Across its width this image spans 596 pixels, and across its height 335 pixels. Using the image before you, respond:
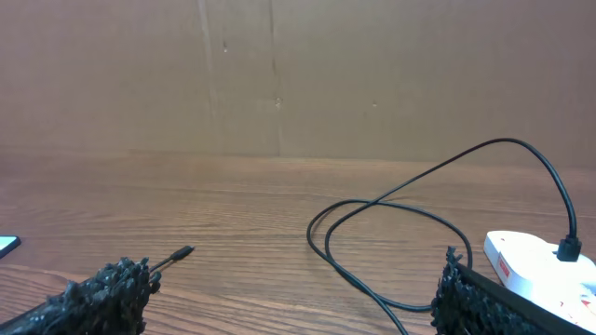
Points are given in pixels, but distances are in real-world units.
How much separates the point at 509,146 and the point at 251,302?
21.47 inches

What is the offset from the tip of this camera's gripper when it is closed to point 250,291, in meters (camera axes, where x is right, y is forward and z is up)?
(-0.049, 0.233, -0.102)

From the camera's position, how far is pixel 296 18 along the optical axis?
553 millimetres

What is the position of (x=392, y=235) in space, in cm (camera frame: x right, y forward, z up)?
(12.9, 40.1, -9.3)

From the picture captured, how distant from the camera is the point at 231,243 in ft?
1.322

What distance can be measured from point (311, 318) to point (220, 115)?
1.580 feet

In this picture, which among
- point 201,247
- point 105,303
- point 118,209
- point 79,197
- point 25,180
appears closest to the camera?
point 105,303

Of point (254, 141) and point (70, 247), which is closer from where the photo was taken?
point (70, 247)

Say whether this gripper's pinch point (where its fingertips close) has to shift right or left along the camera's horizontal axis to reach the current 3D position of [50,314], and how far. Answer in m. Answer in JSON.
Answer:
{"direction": "left", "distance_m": 0.048}

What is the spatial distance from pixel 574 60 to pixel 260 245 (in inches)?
23.06

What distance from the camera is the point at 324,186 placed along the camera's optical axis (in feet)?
1.748

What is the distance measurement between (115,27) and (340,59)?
474 millimetres

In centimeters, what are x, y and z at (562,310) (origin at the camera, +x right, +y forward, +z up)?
(22.8, 25.6, -12.3)

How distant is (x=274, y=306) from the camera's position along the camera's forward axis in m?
0.309

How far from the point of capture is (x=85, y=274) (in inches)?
14.26

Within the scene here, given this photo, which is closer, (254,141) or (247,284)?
(247,284)

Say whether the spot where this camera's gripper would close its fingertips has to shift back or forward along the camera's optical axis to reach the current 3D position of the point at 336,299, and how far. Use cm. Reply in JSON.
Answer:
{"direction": "forward", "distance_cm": 21.8}

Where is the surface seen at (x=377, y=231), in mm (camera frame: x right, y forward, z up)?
(112, 411, -89)

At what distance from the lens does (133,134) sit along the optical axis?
0.722 m

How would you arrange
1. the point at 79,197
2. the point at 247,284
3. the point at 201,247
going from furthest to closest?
the point at 79,197 > the point at 201,247 > the point at 247,284

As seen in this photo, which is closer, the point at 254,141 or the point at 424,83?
the point at 424,83

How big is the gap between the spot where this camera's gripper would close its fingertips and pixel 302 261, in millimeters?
284

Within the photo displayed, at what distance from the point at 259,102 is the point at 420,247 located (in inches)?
16.32

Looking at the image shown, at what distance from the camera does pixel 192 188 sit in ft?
1.808

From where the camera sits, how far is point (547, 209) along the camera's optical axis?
1.423 feet

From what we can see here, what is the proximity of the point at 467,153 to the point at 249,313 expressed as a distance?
484 millimetres

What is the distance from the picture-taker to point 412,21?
1.704ft
